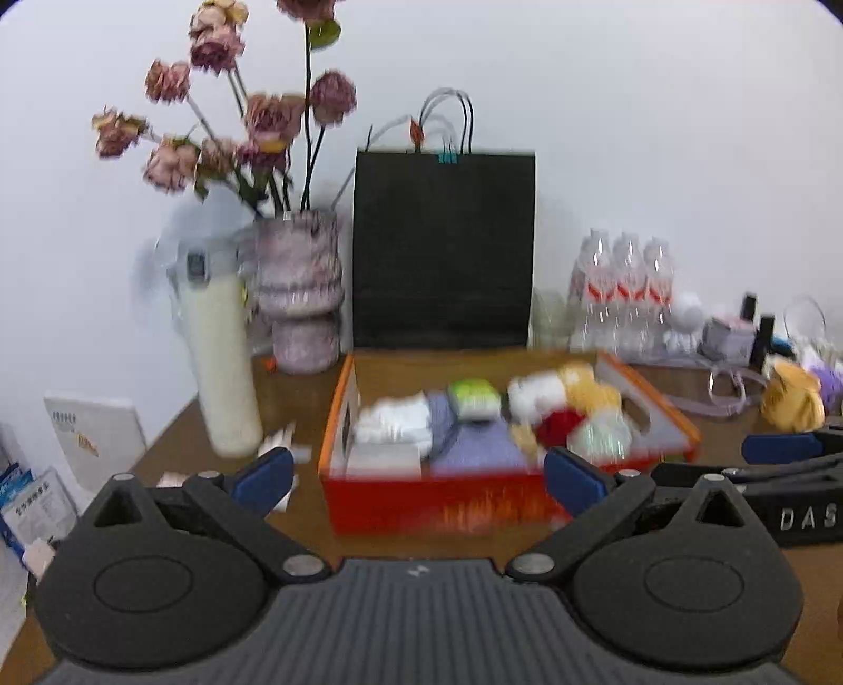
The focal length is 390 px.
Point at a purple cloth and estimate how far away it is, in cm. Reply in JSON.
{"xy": [463, 448], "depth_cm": 39.7}
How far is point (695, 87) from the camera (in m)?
0.480
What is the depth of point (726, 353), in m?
0.612
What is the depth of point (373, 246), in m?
0.523
